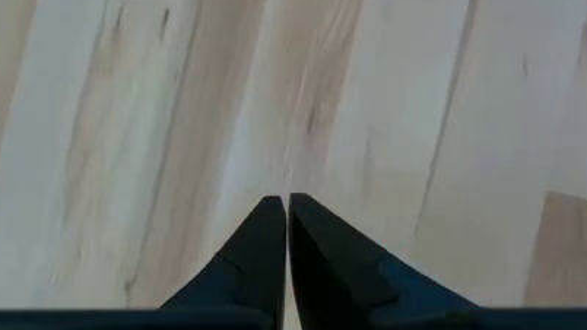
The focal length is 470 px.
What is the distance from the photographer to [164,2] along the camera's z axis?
0.788ft

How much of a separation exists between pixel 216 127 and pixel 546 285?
0.514 feet

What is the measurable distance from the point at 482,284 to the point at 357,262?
0.155 m

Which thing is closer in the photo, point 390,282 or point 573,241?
point 390,282

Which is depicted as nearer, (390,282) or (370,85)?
(390,282)

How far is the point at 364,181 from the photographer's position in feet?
0.719

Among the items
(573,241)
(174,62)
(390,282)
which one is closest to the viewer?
(390,282)

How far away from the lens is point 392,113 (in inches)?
8.57

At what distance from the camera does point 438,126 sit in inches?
8.43

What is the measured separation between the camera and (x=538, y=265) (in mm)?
206

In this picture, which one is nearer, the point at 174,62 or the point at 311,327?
the point at 311,327

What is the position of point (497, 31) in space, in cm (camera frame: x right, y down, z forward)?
(8.7, -5.8, 21.1)

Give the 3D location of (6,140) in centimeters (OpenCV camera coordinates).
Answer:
(-16.6, -1.3, 25.5)

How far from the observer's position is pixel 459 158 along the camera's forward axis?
0.212m

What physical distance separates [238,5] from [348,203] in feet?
0.366

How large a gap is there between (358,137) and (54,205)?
0.166 metres

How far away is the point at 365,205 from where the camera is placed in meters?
0.219

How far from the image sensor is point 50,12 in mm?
253

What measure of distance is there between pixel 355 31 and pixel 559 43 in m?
0.084

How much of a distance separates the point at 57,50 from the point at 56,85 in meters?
0.020

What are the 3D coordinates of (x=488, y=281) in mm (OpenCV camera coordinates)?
(80, 48, 209)

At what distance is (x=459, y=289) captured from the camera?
21.1 cm

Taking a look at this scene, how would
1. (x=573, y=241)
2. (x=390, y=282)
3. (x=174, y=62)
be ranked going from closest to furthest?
(x=390, y=282)
(x=573, y=241)
(x=174, y=62)
